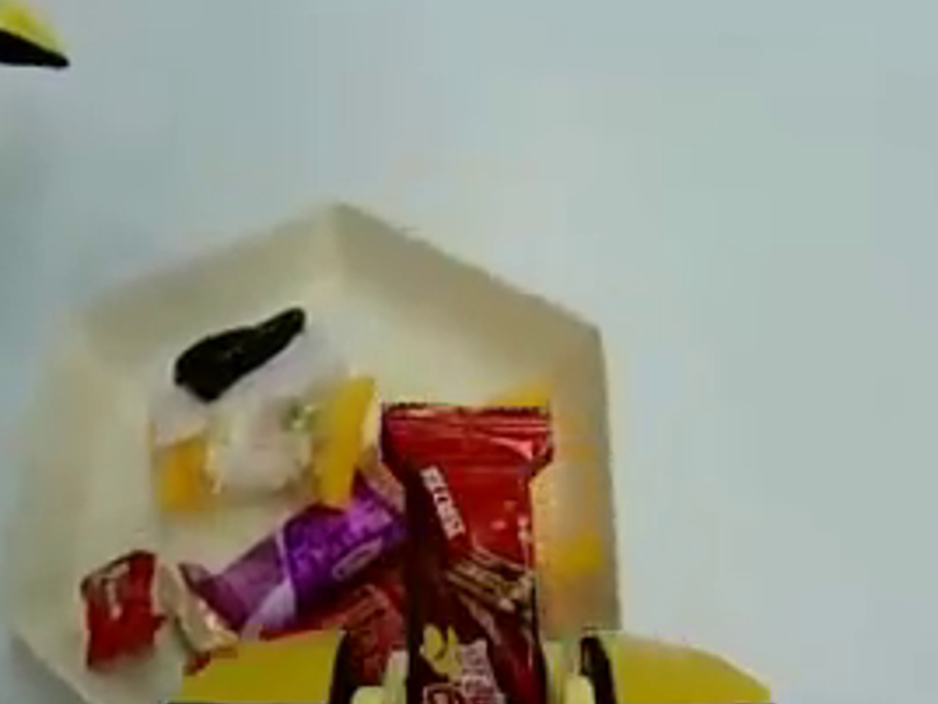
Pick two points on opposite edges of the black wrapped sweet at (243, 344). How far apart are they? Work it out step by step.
Real size ~ 4.9 cm
Opposite edges: (184, 387), (292, 309)
Size in the image = sqrt((292 - 184)**2 + (387 - 309)**2) = 133 px
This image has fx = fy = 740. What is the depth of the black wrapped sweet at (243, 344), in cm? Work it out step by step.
Distance = focal length * real size / size in the image = 740 * 4.9 / 133 = 27.3 cm
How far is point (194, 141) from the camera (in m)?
0.35
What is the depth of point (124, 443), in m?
0.25
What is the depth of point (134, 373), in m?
0.26
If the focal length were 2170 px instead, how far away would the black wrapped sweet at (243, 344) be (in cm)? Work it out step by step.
Distance = focal length * real size / size in the image = 2170 * 4.9 / 133 = 79.9 cm
